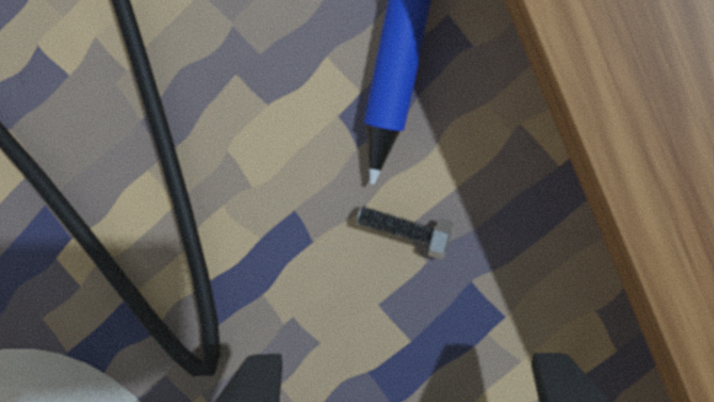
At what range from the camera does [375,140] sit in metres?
0.155

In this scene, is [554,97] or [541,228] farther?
[541,228]

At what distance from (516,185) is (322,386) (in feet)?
0.221

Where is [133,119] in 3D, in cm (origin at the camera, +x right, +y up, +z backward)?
(-5.4, 2.0, -17.3)

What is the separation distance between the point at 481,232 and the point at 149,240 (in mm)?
81

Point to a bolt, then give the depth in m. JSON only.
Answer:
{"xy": [408, 229], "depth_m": 0.159}

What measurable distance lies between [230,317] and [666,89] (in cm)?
11.2

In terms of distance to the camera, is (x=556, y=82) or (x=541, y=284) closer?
(x=556, y=82)

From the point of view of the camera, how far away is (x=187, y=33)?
0.168 meters

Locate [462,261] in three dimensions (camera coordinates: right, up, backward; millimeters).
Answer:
(24, -14, -163)

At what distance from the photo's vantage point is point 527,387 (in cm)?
16.5

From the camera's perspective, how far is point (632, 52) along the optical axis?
148mm

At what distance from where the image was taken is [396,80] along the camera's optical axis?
0.151 metres

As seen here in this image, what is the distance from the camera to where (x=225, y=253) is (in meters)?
0.173

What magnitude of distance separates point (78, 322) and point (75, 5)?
79mm

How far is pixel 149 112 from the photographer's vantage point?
0.549 ft

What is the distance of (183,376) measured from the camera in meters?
0.180
